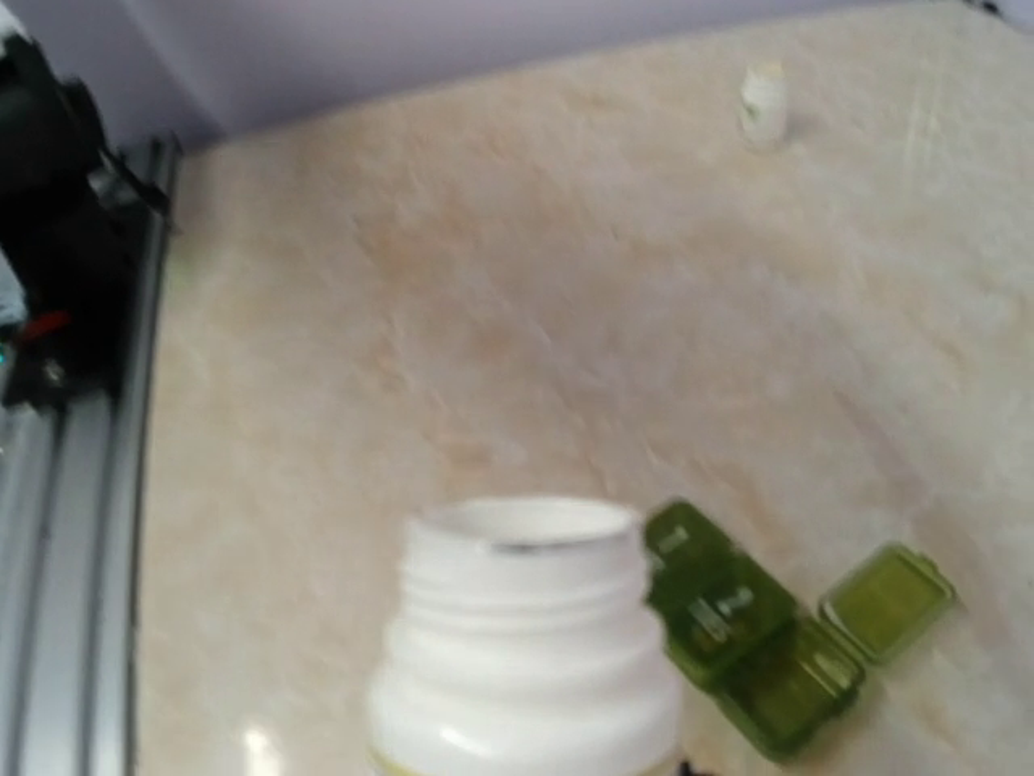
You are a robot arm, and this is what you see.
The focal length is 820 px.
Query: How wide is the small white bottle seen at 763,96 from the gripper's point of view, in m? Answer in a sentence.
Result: The estimated width of the small white bottle seen at 763,96 is 0.029 meters.
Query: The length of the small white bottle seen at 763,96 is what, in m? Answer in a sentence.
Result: The real-world length of the small white bottle seen at 763,96 comes to approximately 0.052 meters.
